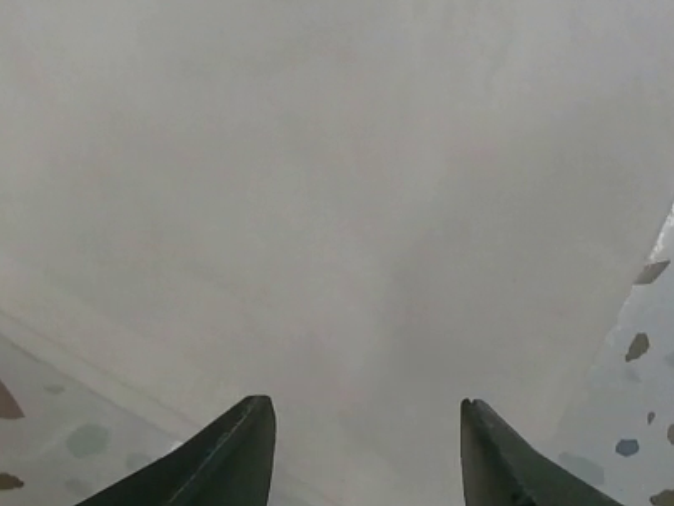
Can you confirm the jaws are lined up with the cloth @ [357, 147] to within 4 centimetres? Reply YES or NO.
=> YES.
How far away along the pointing direction is the cloth @ [357, 147] from the gripper fingertips in cm? Leave out the unit.
=> 14.2
